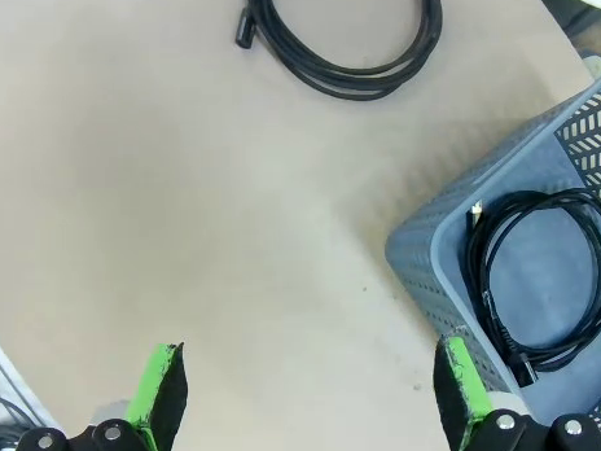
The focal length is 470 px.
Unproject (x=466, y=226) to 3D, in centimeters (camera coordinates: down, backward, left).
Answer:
(0.1, -37.3, -13.8)

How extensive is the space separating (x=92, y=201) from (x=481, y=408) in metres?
0.324

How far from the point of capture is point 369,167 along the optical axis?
0.367 metres

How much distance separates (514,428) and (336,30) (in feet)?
1.135

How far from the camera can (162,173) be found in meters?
0.349

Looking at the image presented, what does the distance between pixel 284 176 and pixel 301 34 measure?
11.9cm

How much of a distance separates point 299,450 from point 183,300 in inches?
6.14

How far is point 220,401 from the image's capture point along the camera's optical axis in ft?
1.151

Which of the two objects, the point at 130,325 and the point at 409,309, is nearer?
the point at 130,325

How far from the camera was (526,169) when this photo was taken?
0.380 meters

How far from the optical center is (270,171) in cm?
35.8

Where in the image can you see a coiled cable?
[544,276]

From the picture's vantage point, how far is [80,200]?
34.1 centimetres

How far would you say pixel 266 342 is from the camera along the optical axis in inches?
14.00

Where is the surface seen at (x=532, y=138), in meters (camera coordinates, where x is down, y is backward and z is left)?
(-0.052, -0.253, -0.139)

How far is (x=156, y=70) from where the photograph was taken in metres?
0.349
